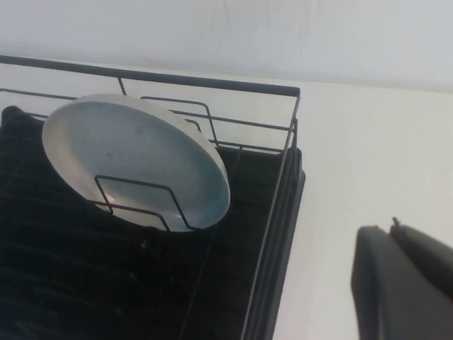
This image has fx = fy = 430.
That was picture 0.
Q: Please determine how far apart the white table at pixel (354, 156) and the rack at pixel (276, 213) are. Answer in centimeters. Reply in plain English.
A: The rack at pixel (276, 213) lies at a distance from the white table at pixel (354, 156) of about 16.1 centimeters.
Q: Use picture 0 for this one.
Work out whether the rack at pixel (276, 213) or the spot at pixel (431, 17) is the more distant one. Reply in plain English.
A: Between the spot at pixel (431, 17) and the rack at pixel (276, 213), the one that lies farther from the camera is the spot at pixel (431, 17).
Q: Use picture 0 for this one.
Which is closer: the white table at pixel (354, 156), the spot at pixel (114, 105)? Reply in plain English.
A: Between the white table at pixel (354, 156) and the spot at pixel (114, 105), the one that comes first in depth is the spot at pixel (114, 105).
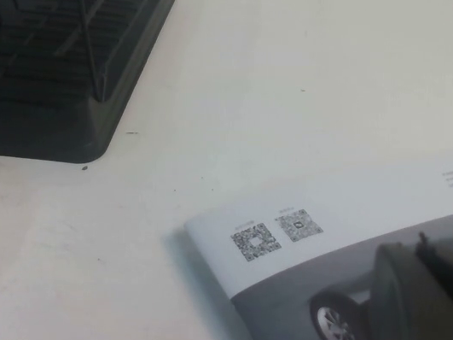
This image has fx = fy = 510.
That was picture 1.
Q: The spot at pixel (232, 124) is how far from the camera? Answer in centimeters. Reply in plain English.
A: The distance between the camera and the spot at pixel (232, 124) comes out to 37.6 centimeters.
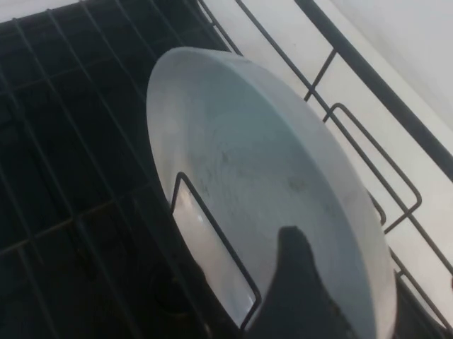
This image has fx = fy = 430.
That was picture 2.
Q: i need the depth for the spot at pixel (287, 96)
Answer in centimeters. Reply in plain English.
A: The z-distance from the camera to the spot at pixel (287, 96) is 17.1 centimeters.
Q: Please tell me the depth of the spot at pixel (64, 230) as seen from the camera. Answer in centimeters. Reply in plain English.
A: The distance between the camera and the spot at pixel (64, 230) comes out to 31.3 centimeters.
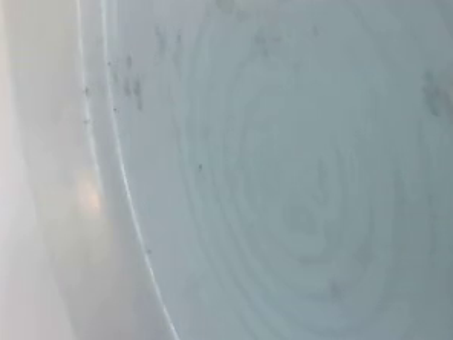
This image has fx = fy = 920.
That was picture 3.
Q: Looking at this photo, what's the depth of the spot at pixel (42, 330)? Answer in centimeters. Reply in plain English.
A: The spot at pixel (42, 330) is at a depth of 39.9 centimeters.
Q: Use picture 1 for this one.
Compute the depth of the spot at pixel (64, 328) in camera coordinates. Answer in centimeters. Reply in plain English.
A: The distance between the lens and the spot at pixel (64, 328) is 24.3 centimeters.
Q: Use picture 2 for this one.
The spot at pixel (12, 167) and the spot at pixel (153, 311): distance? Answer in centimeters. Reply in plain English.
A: The distance from the spot at pixel (12, 167) to the spot at pixel (153, 311) is 15.9 centimeters.
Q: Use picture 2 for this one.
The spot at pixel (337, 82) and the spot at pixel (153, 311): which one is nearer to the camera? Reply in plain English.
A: Out of the spot at pixel (337, 82) and the spot at pixel (153, 311), closest to the camera is the spot at pixel (153, 311).
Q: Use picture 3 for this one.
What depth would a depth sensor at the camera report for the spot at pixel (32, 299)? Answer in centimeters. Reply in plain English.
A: The camera is separated from the spot at pixel (32, 299) by 40.4 centimeters.
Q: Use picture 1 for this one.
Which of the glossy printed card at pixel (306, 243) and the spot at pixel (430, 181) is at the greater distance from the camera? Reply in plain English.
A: Between the spot at pixel (430, 181) and the glossy printed card at pixel (306, 243), the one that lies farther from the camera is the spot at pixel (430, 181).
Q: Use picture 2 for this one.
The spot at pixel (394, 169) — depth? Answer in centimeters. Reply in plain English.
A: The distance between the camera and the spot at pixel (394, 169) comes out to 40.0 centimeters.
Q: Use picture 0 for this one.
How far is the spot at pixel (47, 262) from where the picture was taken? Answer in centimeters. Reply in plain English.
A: The camera sees the spot at pixel (47, 262) at a depth of 47.6 centimeters.
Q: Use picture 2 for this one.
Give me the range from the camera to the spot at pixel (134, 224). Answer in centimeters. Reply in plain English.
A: The spot at pixel (134, 224) is at a depth of 32.0 centimeters.
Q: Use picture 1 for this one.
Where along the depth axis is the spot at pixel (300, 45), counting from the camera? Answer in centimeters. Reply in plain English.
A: The range from the camera to the spot at pixel (300, 45) is 47.6 centimeters.
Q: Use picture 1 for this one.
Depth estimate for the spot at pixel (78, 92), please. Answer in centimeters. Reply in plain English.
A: The z-distance from the camera to the spot at pixel (78, 92) is 32.7 centimeters.
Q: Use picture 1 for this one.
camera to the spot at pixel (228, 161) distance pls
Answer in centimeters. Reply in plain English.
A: The spot at pixel (228, 161) appears at a camera distance of 34.4 centimeters.
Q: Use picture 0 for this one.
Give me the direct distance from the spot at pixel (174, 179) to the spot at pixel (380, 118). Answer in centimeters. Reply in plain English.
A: distance from the spot at pixel (174, 179) to the spot at pixel (380, 118) is roughly 31.0 centimeters
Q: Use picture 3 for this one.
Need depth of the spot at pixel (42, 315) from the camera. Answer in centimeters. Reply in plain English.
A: From the lens, the spot at pixel (42, 315) is about 40.0 centimeters away.
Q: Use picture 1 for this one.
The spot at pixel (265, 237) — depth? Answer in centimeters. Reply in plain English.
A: The depth of the spot at pixel (265, 237) is 28.2 centimeters.
